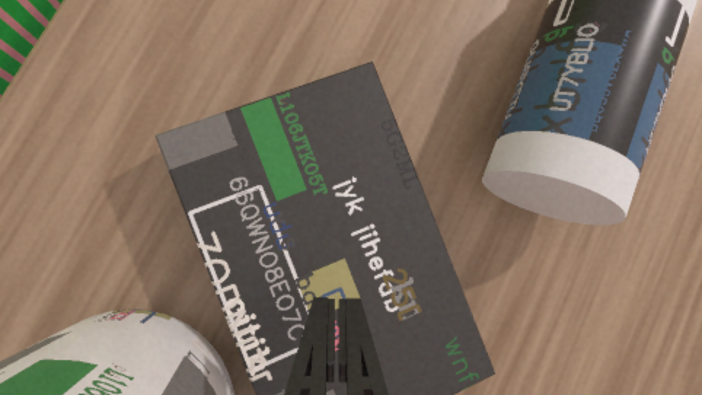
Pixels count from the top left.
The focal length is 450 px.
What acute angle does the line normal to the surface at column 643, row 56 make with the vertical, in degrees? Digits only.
1
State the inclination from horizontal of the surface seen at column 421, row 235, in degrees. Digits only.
0
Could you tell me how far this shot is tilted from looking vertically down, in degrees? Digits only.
13
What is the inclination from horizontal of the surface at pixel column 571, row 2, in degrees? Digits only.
68
